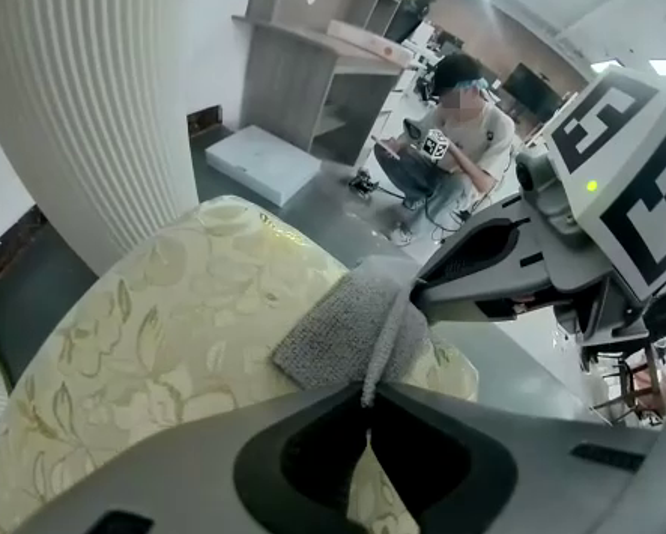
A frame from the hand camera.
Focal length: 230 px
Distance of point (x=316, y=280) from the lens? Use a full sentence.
The distance from the camera to point (x=316, y=280) is 14.2 centimetres.
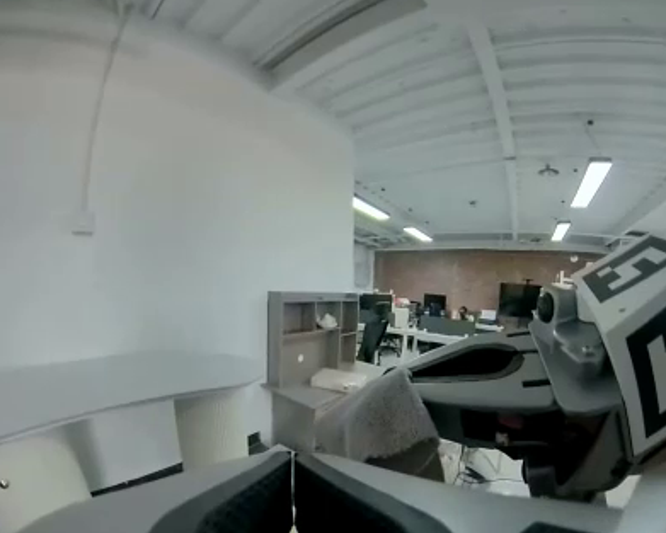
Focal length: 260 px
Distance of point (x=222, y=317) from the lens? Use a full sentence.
The distance from the camera to point (x=222, y=317) is 130.4 centimetres.
